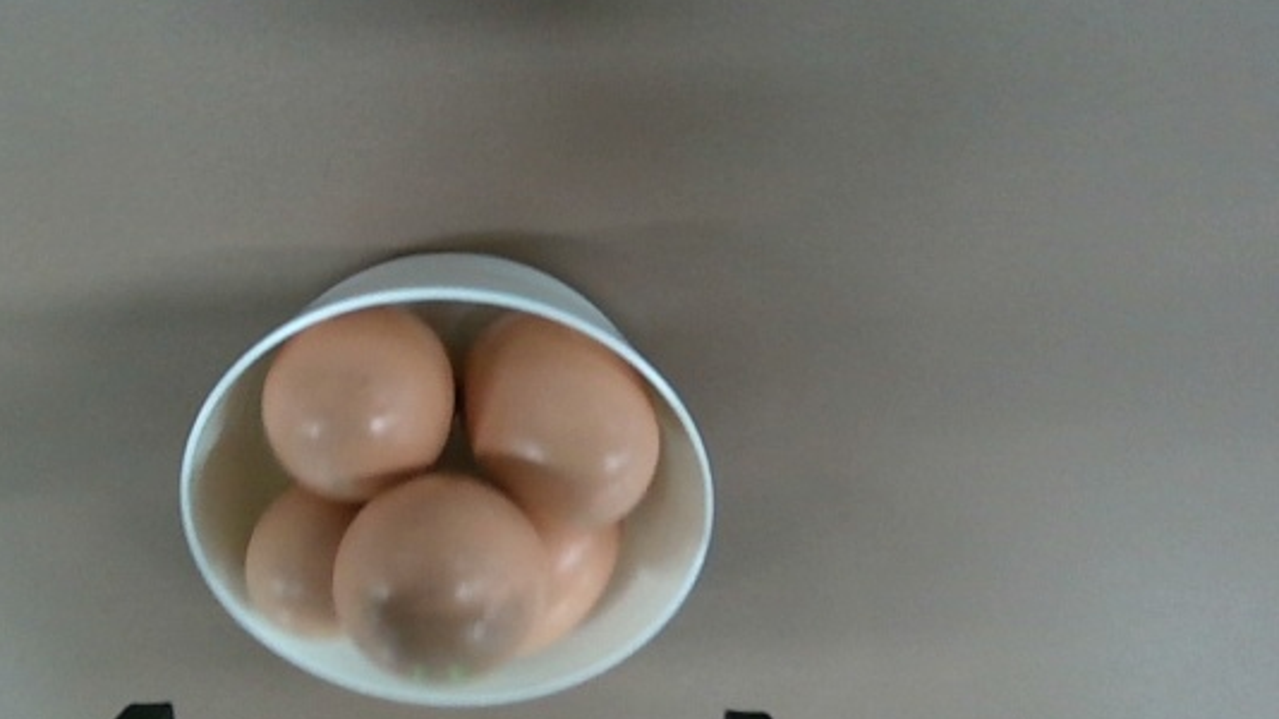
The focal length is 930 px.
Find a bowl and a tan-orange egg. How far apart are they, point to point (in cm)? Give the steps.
Bowl: at (456, 291), depth ≈ 18.6 cm
Tan-orange egg: at (556, 411), depth ≈ 19.8 cm
Offset in the image plane ≈ 3.2 cm
Depth offset = 19.8 - 18.6 = 1.2 cm
Straight-line distance = √(offset in the image plane² + depth offset²) = √(3.2² + 1.2²) = 3.4 cm
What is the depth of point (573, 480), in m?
0.199
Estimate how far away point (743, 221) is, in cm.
22.6
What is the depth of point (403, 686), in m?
0.238
